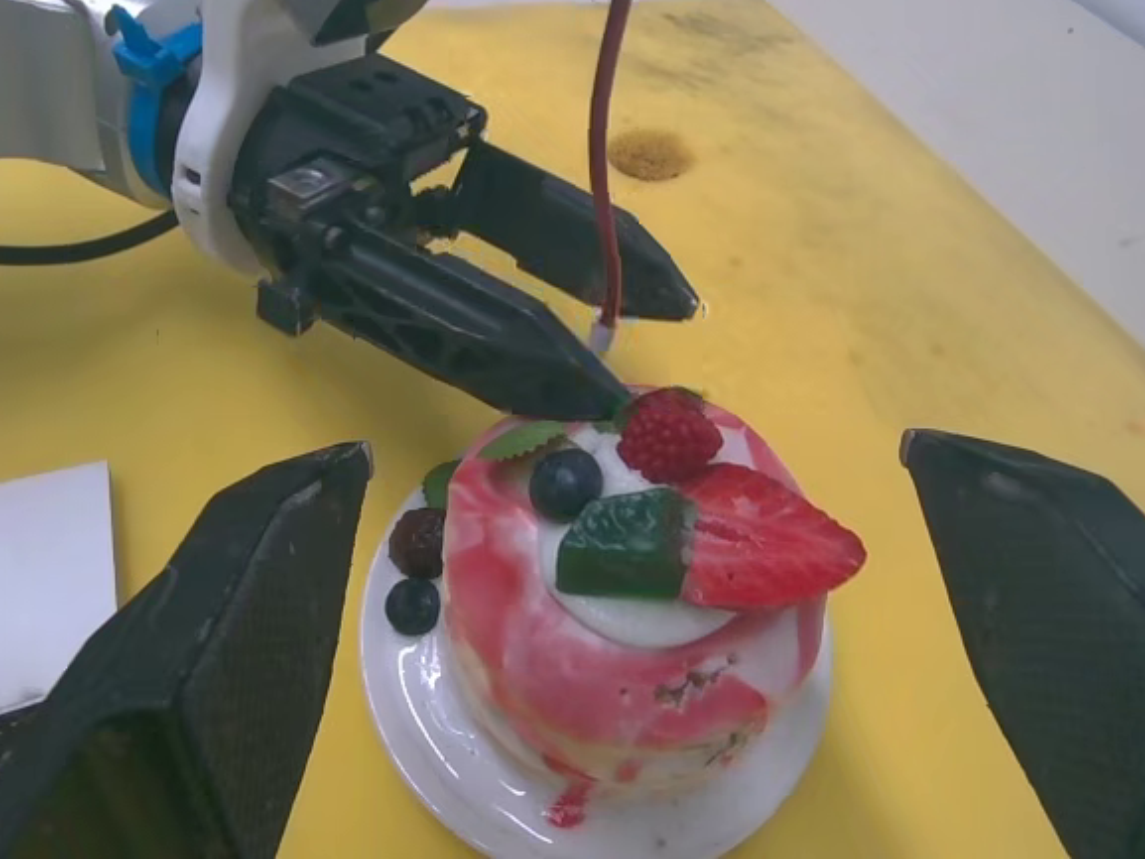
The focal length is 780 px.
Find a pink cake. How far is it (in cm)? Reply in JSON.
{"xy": [622, 695], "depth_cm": 14.2}
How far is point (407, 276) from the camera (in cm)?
16.4
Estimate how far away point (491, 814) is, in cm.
17.3
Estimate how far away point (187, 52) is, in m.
0.19
